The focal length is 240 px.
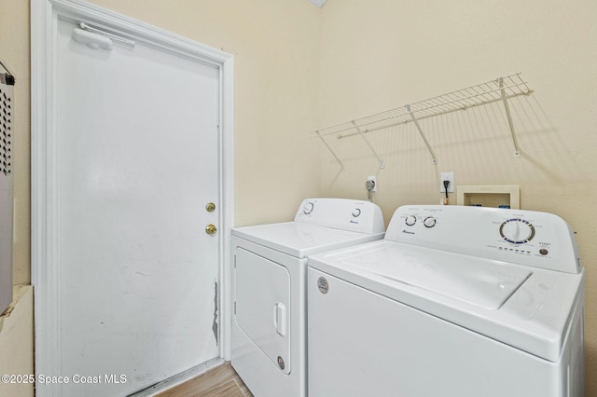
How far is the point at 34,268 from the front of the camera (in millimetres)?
1105

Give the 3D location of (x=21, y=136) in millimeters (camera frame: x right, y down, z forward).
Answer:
(-1244, -279, 1083)

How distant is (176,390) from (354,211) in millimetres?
1543

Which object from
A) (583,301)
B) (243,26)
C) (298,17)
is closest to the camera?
(583,301)

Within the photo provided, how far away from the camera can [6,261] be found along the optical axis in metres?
0.76

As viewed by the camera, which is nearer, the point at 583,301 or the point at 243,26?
the point at 583,301

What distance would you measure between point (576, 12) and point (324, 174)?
5.31ft

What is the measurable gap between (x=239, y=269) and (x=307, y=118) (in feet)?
4.56

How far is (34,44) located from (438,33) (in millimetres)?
2057

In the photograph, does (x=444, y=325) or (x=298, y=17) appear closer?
(x=444, y=325)

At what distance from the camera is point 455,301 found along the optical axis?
0.61 meters

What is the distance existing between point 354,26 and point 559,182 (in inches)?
66.2

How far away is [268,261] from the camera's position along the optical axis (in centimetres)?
123

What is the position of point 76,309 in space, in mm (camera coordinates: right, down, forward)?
(-1161, 582, 1257)

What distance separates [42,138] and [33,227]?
1.36 ft

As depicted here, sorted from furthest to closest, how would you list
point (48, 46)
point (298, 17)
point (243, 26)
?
point (298, 17) > point (243, 26) > point (48, 46)

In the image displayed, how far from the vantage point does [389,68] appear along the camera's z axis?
5.41ft

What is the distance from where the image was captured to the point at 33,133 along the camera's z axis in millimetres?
1091

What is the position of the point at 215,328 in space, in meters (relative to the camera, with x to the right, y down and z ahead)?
(-0.58, 0.91, 1.69)

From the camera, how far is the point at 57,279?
3.90ft

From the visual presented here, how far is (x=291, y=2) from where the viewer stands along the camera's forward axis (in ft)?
6.56

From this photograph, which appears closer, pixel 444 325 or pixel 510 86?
pixel 444 325

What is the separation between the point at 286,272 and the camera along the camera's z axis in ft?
3.59
